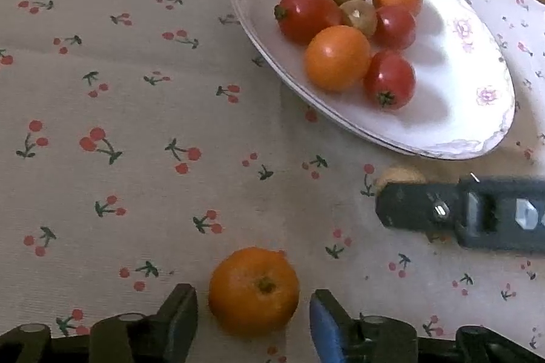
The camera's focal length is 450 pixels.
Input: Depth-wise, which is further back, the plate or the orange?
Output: The plate
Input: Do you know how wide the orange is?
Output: About 3.3 centimeters
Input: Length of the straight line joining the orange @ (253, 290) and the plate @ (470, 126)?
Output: About 16.5 centimeters
